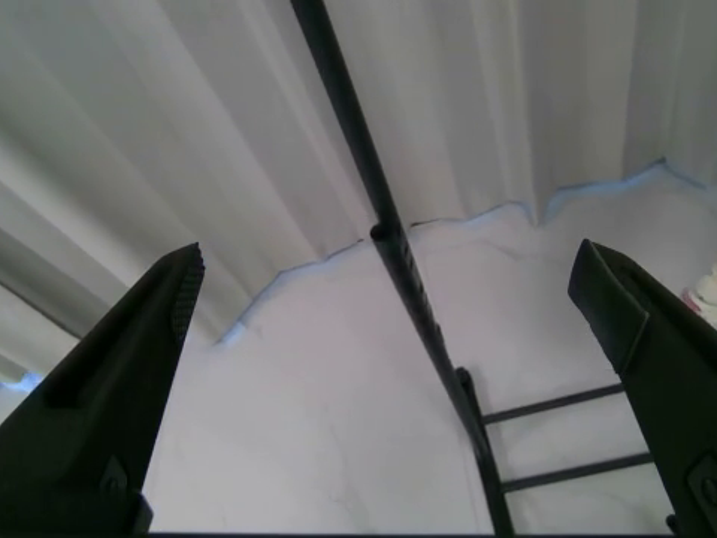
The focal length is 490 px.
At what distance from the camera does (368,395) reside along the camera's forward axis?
3.860 ft

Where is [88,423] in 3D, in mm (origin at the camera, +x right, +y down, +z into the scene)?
(-73, 42, 129)

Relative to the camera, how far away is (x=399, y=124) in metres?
1.153

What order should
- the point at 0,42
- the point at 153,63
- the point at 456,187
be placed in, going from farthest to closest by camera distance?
the point at 456,187 > the point at 153,63 > the point at 0,42

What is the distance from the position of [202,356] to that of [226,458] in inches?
12.38

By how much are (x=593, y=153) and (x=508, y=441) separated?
0.777m

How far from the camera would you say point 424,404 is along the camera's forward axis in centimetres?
112.7

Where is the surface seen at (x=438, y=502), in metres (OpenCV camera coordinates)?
(0.164, 0.482, 0.996)

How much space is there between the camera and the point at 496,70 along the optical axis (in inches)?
42.03

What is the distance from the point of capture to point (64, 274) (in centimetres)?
117.6

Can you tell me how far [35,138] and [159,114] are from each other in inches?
9.24

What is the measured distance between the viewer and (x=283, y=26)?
898 millimetres

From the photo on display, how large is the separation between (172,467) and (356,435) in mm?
479

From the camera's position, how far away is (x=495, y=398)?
109.1cm

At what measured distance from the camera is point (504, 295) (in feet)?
4.054

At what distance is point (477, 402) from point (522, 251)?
43.1cm

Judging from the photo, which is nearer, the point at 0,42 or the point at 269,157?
the point at 0,42

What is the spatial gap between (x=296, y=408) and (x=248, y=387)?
0.156m

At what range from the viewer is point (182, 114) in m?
1.020

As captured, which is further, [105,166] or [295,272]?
[295,272]

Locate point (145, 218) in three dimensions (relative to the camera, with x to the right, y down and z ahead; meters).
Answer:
(-0.495, -0.116, 1.119)

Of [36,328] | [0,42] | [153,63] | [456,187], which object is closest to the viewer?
[0,42]

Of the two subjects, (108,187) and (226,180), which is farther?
(226,180)
